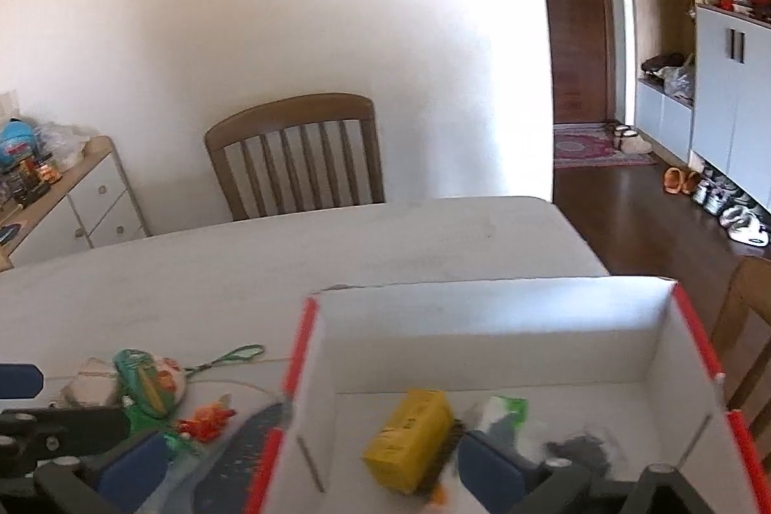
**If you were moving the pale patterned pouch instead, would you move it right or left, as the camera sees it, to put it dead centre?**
right

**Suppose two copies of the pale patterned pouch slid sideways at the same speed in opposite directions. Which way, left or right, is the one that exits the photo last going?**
right

